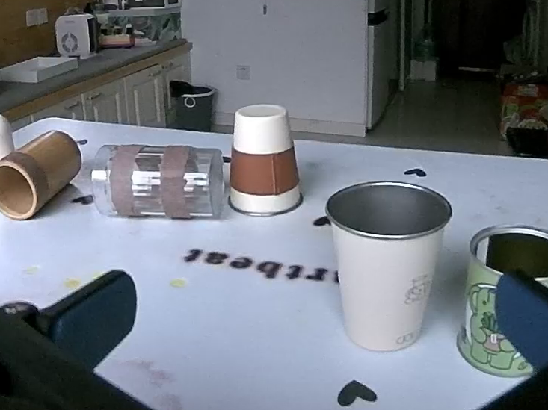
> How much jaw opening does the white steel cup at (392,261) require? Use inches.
2.6 inches
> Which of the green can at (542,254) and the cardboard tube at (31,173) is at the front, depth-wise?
the green can
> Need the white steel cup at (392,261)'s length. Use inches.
4.6 inches
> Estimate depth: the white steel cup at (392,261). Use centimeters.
33.5 centimeters
